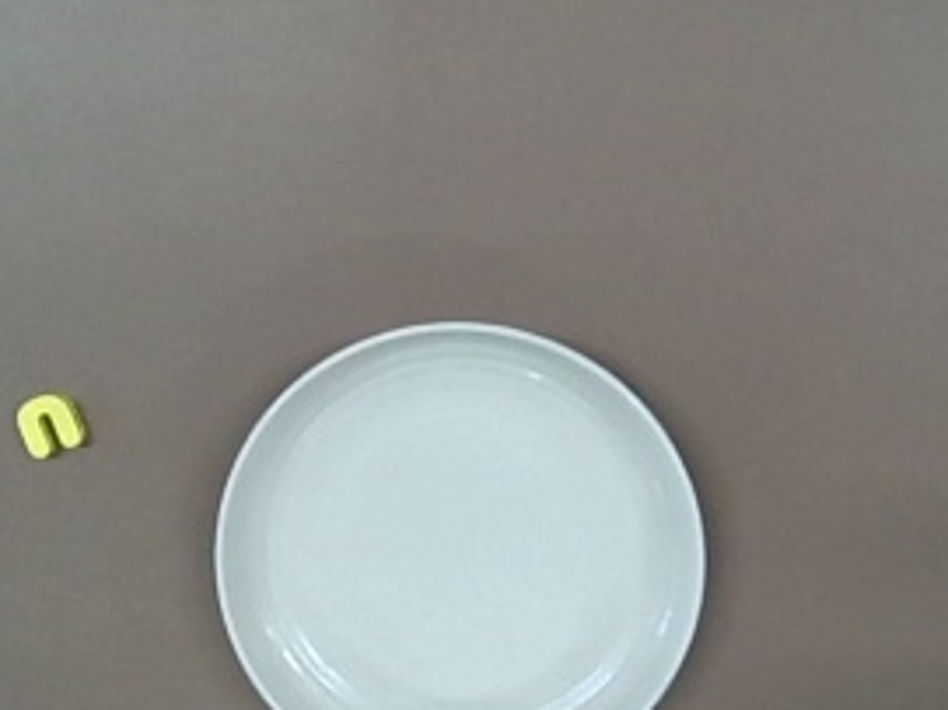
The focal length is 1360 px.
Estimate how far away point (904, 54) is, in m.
0.535
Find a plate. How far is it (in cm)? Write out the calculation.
Location: (463, 547)
Edge pixels: (218, 557), (704, 557)
Size in the image = 704 - 218 = 486 px
Actual size ~ 19.9 cm
Distance = focal length * actual size / size in the image = 1360 * 19.9 / 486 = 55.7 cm
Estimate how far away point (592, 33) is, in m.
0.537
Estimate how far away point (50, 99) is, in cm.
54.8
